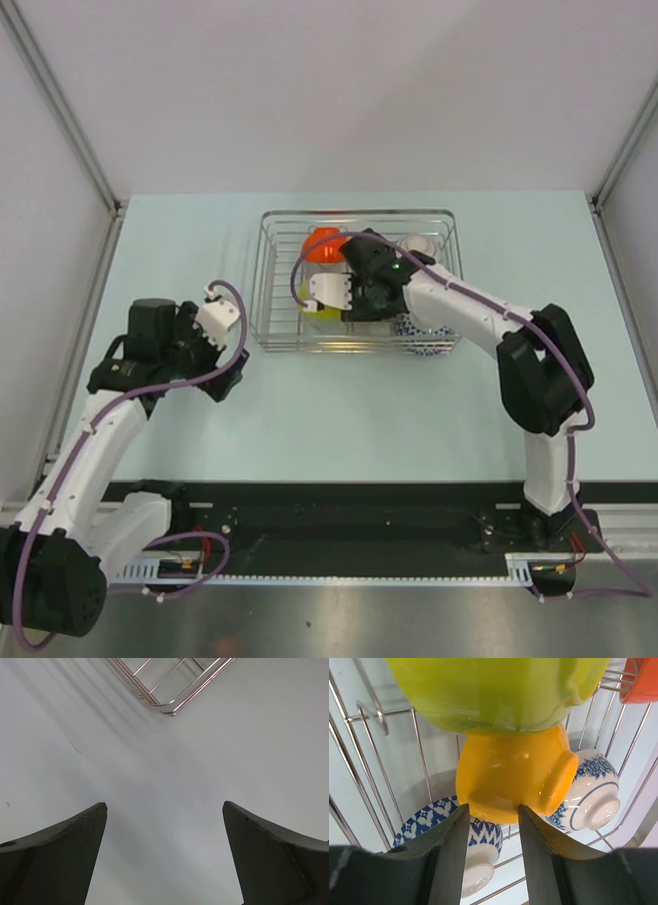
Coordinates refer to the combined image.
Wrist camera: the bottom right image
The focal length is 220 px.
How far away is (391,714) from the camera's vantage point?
0.168 m

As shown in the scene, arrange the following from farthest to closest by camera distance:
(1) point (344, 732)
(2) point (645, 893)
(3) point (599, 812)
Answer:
1. (3) point (599, 812)
2. (1) point (344, 732)
3. (2) point (645, 893)

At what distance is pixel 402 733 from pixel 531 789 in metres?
0.116

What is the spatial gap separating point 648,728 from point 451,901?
16.25 inches

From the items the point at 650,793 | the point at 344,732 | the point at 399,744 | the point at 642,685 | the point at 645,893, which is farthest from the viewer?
the point at 650,793

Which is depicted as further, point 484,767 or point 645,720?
point 645,720

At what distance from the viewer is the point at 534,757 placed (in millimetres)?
143

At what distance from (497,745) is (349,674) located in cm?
11.1

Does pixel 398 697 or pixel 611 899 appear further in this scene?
pixel 398 697

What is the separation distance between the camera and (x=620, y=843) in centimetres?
49.4

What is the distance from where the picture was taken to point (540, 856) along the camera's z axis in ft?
0.255

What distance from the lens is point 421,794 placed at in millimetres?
219

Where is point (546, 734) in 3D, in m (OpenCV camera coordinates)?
(0.036, -0.031, 0.143)

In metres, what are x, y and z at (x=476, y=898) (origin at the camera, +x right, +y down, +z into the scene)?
(-0.031, 0.219, 0.399)

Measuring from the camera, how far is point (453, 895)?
0.095 meters

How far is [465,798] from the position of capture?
0.512 ft

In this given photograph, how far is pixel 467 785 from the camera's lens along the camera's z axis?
15.3 cm

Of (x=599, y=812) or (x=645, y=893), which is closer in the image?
(x=645, y=893)

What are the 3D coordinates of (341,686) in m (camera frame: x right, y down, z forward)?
(-0.103, -0.065, 0.147)

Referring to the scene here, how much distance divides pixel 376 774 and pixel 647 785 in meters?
0.440

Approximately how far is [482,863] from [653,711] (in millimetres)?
354

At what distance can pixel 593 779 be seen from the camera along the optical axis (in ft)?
0.814

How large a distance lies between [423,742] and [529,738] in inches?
3.96
